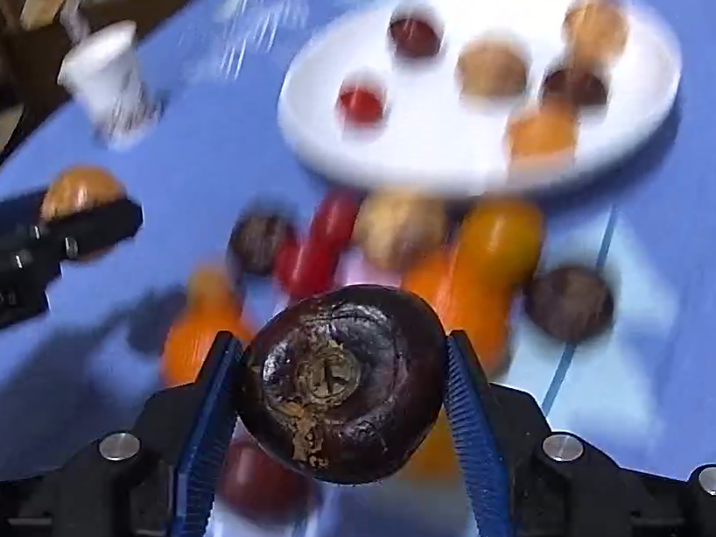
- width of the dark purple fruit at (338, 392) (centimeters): 4
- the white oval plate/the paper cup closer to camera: white oval plate
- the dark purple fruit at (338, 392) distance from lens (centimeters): 10
